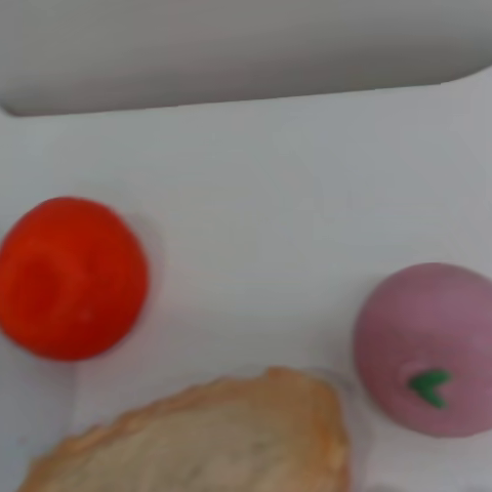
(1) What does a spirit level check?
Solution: It checks whether a surface is level or upright.
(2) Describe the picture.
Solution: A round red object, a round pink object and a tan pastry-like item sit on a white surface, and the pink and tan ones are partly cut off by the frame.
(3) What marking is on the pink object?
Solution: It has a small green, leaf-like mark.
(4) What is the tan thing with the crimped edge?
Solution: It looks like a toy pastry
(5) Quick one: is the red fruit located at (x=68, y=278) under 12 cm wide?
Solution: Yes
